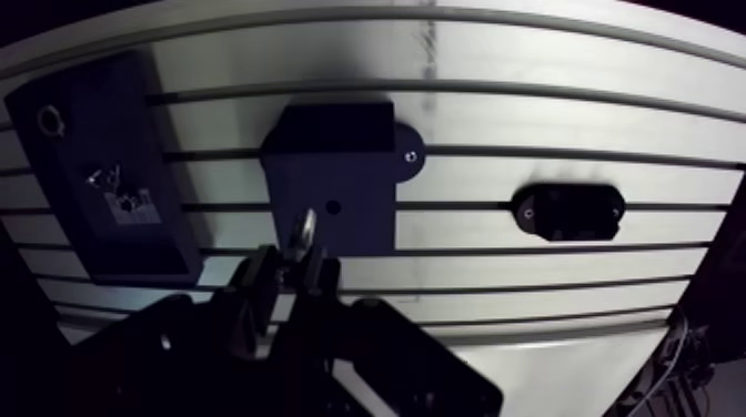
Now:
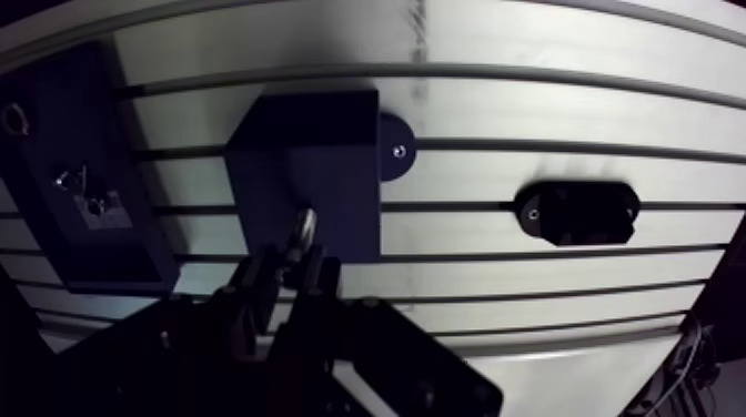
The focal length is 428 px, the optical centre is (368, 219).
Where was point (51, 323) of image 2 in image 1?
[70, 316]
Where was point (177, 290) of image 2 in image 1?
[201, 282]
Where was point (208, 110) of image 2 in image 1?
[239, 117]
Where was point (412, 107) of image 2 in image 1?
[422, 117]
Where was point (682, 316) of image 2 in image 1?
[669, 310]
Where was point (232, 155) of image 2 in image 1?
[265, 158]
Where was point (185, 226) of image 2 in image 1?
[211, 222]
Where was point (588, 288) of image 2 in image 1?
[579, 282]
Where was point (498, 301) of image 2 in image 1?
[497, 292]
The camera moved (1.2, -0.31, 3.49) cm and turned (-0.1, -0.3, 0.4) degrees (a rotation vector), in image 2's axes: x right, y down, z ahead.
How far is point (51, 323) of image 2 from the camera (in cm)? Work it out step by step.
In image 1: (70, 316)
Lens distortion: too large to triangulate
Depth by eye ~ 42.3 cm
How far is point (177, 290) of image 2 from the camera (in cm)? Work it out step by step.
In image 1: (201, 282)
Lens distortion: too large to triangulate
Depth by eye ~ 36.5 cm
